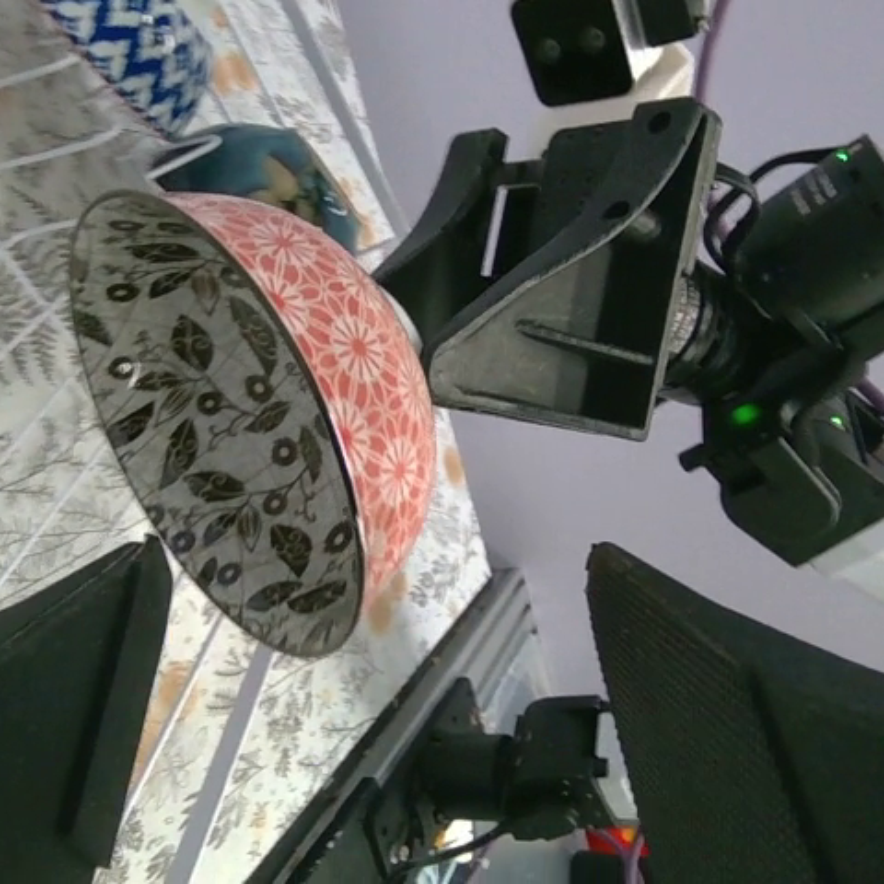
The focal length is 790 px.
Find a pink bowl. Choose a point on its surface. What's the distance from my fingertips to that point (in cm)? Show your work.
Where the fingertips would meet: pixel (371, 550), depth ~ 14.9 cm
Pink bowl: pixel (256, 385), depth ~ 23.3 cm
Ahead = object depth - fingertip depth = 23.3 - 14.9 = 8.4 cm
Right of the fingertips ~ -3.5 cm
Down from the fingertips ~ -3.8 cm
Total distance = sqrt(ahead**2 + right**2 + down**2) = sqrt(8.4**2 + (-3.5)**2 + (-3.8)**2) = 9.9 cm
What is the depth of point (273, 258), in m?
0.149
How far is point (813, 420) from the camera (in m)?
0.322
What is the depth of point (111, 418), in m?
0.229
